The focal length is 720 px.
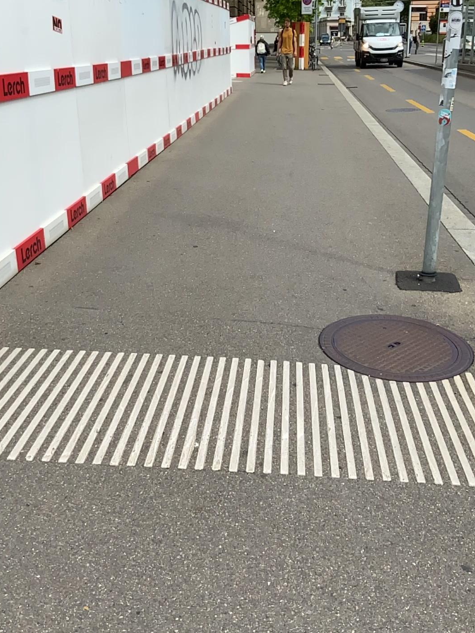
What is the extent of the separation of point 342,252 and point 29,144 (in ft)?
7.03

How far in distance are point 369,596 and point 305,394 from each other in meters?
1.18

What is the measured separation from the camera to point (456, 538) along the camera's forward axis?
7.37ft

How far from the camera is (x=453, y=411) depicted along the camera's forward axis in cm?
299

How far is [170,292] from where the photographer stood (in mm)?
4172

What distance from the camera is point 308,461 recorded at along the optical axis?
104 inches

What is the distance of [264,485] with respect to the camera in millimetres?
2508

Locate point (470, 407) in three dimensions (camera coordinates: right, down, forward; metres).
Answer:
(0.98, 0.39, 3.02)

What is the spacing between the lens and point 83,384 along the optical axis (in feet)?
10.3

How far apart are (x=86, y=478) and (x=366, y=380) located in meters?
1.34

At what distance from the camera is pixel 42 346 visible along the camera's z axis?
3.51 metres

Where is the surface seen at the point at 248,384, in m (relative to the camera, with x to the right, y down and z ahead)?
(0.05, 0.30, 3.19)

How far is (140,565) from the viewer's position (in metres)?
2.12

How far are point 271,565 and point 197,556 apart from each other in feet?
0.73

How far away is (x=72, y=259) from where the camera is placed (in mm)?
4681

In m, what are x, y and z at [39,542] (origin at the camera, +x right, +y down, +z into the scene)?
(-0.59, 0.67, 2.22)
